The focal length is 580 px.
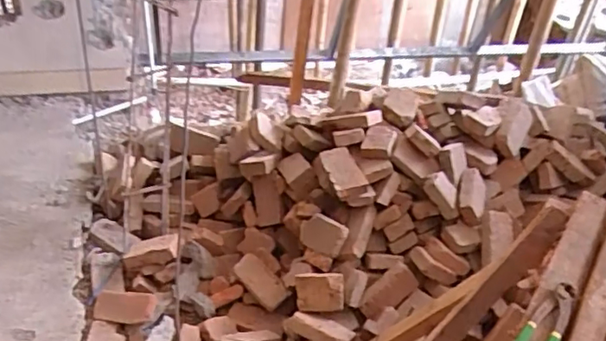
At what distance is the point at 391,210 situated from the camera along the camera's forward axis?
1.774m

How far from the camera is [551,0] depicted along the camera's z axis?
8.624ft

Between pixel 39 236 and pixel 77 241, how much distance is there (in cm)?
13.0

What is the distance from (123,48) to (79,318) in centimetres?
120.3

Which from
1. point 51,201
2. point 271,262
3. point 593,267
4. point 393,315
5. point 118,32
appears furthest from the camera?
point 118,32

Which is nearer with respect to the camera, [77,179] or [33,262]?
[33,262]

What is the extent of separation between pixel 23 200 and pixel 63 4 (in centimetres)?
77.7

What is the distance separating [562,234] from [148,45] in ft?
7.614

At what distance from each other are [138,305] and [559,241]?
1217 millimetres

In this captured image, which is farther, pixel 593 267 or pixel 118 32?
pixel 118 32

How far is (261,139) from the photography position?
1.898 meters

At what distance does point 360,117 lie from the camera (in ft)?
6.103

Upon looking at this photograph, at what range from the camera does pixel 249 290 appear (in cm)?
174.1

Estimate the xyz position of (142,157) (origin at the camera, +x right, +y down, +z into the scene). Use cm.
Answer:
(-61.5, -4.9, 221.5)

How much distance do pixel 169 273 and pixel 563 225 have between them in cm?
122.5

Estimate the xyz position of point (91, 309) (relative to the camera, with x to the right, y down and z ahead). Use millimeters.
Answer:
(-619, 406, 1660)

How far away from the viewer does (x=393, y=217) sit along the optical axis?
5.805 feet

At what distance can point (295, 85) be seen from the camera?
9.596 feet

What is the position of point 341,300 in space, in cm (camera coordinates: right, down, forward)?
(10.8, 37.0, 161.5)

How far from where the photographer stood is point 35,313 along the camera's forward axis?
166.1 centimetres

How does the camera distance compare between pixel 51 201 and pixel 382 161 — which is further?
pixel 51 201

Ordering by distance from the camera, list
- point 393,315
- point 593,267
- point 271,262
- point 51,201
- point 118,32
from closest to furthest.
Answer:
point 593,267 → point 393,315 → point 271,262 → point 51,201 → point 118,32

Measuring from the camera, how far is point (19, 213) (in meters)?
1.940
